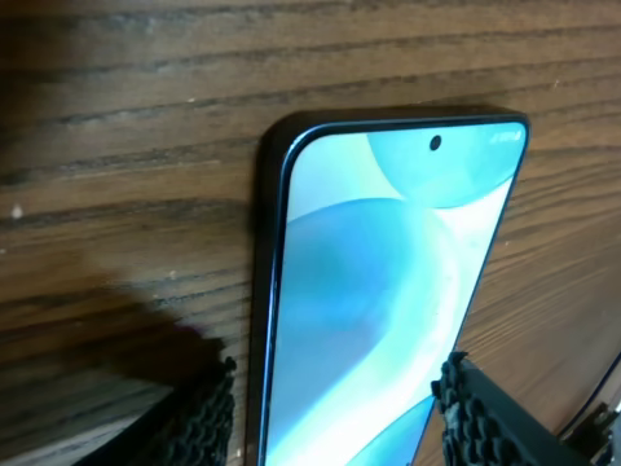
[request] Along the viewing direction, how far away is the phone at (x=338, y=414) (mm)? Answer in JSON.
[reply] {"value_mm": 119}
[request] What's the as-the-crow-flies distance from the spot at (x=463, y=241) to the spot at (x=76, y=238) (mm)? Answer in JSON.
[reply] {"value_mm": 91}
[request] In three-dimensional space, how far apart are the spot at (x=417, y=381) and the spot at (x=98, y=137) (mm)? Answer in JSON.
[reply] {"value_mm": 119}
